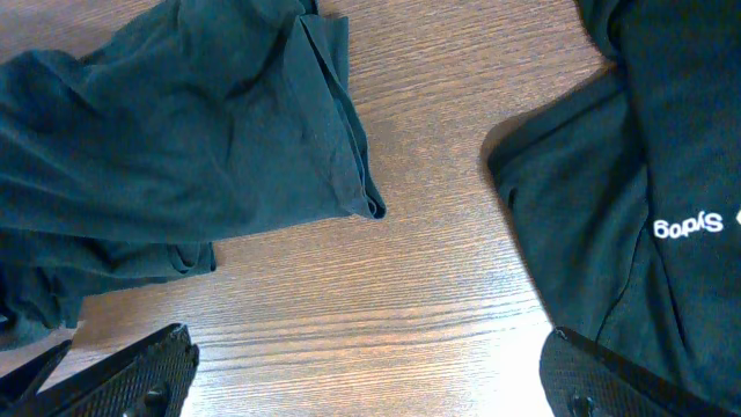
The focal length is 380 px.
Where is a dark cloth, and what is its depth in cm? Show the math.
Position in the image: (183, 139)
Edges: (119, 30), (204, 272)
Size in the image = √((204 - 119)² + (272 - 30)²) = 256 px
Real size ≈ 19.3 cm
Distance from the camera = focal length × real size / size in the image = 380 × 19.3 / 256 = 28.6 cm
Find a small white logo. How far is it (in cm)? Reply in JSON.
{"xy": [709, 221], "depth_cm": 23.3}
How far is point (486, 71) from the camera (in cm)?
25.7
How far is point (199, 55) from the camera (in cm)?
26.0
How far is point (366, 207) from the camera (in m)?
0.241
